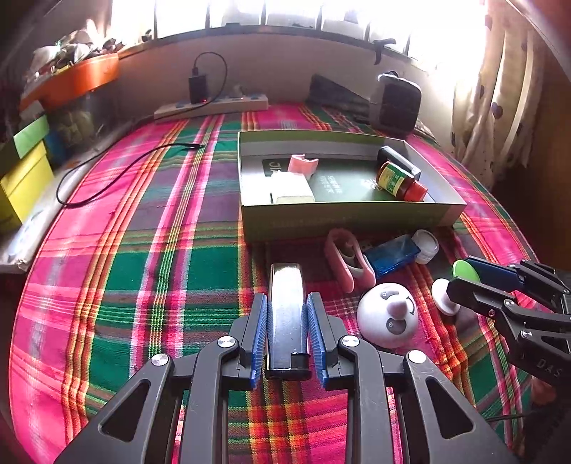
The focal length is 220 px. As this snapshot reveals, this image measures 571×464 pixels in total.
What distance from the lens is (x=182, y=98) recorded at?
16.95 inches

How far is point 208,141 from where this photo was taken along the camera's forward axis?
0.291 metres

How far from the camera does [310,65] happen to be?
0.424 meters

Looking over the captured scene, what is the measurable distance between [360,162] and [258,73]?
388 millimetres

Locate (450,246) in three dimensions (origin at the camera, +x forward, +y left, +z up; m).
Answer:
(0.187, -0.176, -0.004)

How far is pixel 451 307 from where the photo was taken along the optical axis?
5.06 inches

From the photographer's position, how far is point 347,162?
0.267 meters

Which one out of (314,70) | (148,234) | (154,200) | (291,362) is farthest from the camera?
(314,70)

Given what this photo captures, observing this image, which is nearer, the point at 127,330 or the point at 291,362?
the point at 291,362

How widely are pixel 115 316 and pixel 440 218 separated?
306mm

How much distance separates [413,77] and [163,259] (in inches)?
30.04

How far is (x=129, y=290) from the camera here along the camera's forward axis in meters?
0.132

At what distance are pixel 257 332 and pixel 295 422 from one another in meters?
0.062

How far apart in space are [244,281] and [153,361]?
9.0 cm

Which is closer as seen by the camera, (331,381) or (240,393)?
(331,381)

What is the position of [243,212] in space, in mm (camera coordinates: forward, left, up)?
(144, 28, 21)

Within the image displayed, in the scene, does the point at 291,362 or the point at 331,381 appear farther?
the point at 291,362

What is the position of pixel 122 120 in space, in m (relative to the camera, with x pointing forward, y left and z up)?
(0.414, 0.450, 0.340)

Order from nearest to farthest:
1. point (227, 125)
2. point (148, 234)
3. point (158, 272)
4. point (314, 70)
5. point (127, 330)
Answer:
point (127, 330)
point (158, 272)
point (148, 234)
point (227, 125)
point (314, 70)

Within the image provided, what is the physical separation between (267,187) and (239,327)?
0.156 m

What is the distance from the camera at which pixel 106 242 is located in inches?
6.17

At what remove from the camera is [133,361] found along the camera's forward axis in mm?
100

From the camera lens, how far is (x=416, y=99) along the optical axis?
1.088ft
